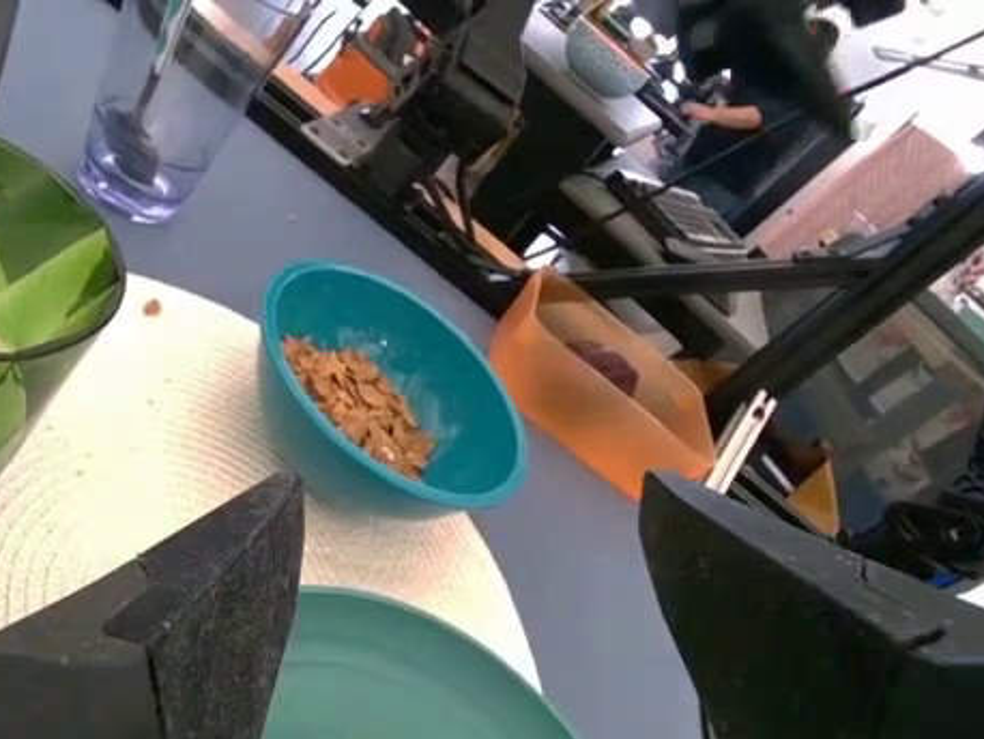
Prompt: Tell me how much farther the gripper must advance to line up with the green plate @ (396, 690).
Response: Something like 127 mm.

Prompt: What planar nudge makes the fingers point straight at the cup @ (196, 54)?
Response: 119 mm to the left and 98 mm up should do it.

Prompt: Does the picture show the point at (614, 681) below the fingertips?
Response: Yes.

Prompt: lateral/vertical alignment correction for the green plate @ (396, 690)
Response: 16 mm to the left and 155 mm down should do it.

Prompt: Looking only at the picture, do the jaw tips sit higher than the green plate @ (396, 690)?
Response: Yes.

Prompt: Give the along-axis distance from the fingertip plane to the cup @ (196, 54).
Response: About 290 mm along the axis.

